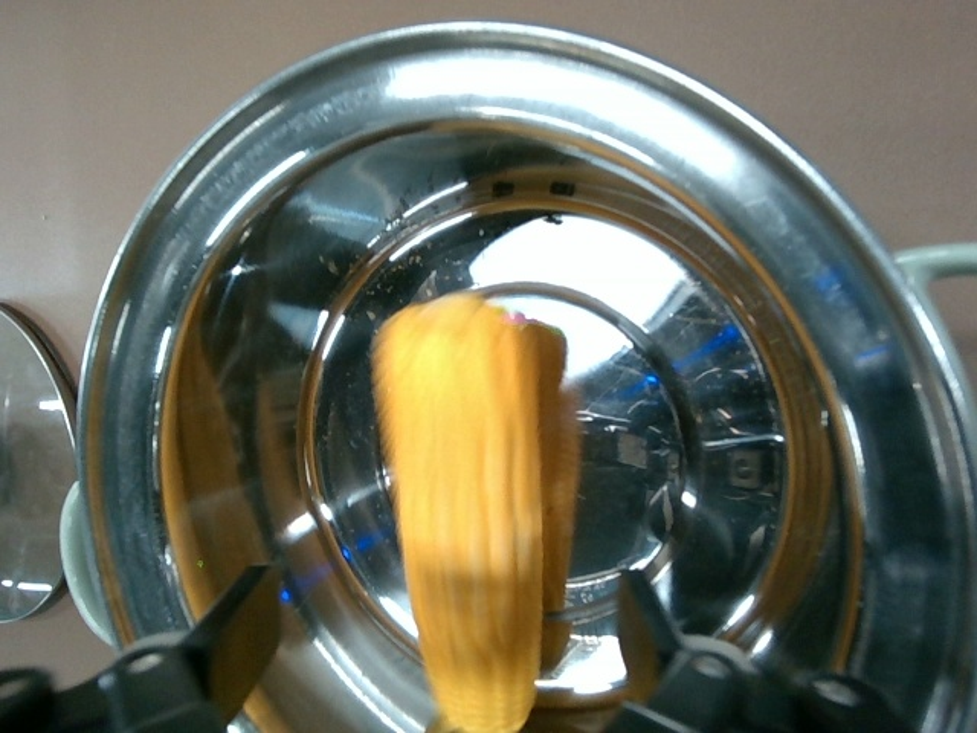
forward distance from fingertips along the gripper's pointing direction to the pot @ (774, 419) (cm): 3.7
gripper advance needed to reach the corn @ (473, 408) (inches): 0.4
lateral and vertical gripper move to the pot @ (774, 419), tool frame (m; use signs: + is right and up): [+0.106, +0.039]
